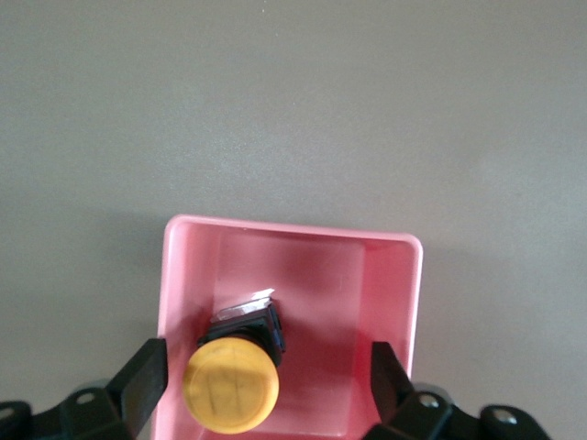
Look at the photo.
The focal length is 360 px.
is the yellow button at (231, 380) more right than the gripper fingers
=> no
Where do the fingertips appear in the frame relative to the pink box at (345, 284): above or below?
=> The fingertips appear below the pink box at (345, 284) in the frame.
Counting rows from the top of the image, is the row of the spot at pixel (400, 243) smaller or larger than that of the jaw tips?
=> The row number is smaller for the spot at pixel (400, 243).
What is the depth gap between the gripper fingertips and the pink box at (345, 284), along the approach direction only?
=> Around 2.3in forward.
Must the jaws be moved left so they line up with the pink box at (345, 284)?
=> no
